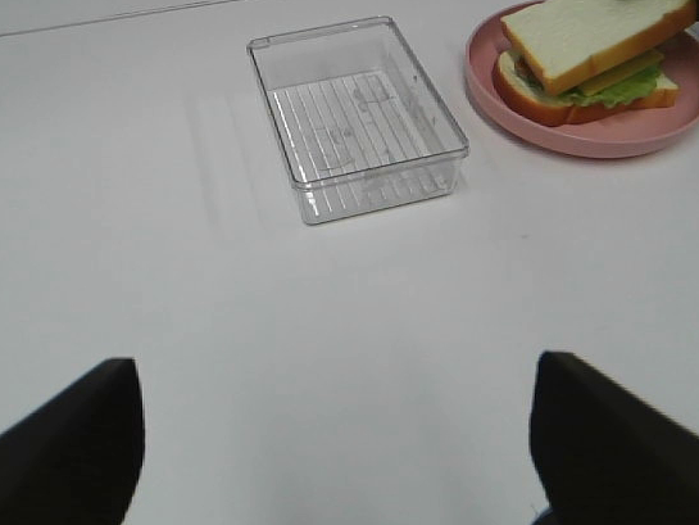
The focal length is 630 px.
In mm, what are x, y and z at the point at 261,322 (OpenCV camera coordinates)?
(-59, 40, 421)

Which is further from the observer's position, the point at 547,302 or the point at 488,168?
the point at 488,168

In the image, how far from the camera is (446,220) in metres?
0.48

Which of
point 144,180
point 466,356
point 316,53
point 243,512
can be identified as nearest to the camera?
point 243,512

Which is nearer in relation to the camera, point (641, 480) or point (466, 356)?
point (641, 480)

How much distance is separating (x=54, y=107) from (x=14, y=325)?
0.23 m

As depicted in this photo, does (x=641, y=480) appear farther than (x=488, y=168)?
No

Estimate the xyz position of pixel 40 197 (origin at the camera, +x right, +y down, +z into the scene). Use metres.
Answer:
(-0.243, -0.051, 0.493)

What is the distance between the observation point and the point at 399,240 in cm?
46.5

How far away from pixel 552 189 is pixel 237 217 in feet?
0.80

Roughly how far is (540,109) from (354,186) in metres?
0.18

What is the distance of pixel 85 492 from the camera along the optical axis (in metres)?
0.10

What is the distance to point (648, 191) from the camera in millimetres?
493

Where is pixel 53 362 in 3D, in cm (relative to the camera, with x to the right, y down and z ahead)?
(-18.8, 6.3, 40.3)

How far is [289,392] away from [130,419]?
281 millimetres

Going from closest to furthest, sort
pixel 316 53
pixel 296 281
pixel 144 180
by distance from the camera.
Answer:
1. pixel 296 281
2. pixel 144 180
3. pixel 316 53

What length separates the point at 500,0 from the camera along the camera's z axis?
2.183 feet

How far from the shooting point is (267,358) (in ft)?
1.33

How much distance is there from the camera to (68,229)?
0.47 metres

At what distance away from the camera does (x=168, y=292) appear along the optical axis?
0.44m

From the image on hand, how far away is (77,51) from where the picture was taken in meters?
0.61

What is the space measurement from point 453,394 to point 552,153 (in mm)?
238

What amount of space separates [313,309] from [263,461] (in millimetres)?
105
